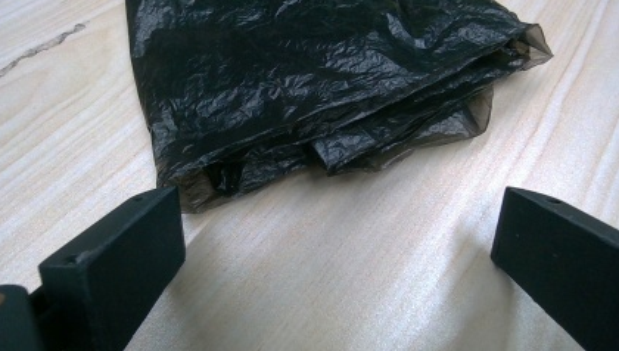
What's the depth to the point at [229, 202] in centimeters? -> The depth is 10.6 centimeters.
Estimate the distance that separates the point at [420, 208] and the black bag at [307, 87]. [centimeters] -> Straight line: 5.4 centimeters.
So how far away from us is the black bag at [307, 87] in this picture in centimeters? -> About 9.5 centimeters.
